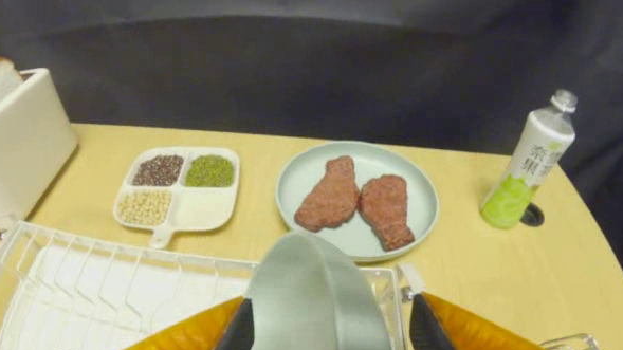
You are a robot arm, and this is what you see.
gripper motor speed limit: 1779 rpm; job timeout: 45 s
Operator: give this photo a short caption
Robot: robot gripper handling dishes at a table
Operator: Which of pixel (x=532, y=179) and the white dish rack at pixel (x=71, y=288) is at the greater distance from the camera?
Robot: pixel (x=532, y=179)
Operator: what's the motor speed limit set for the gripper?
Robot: the gripper motor speed limit is 1779 rpm.
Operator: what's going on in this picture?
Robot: a gripper is holding a pale, rounded dish over a white wire rack on a light wood table, with a plate of brown meat-like pieces, a divided tray of beans and a bottle nearby.
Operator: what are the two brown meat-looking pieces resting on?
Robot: they're on a pale round plate on the table.
Operator: Camera-wise, pixel (x=58, y=71) or pixel (x=570, y=218), which is closer?
Robot: pixel (x=570, y=218)
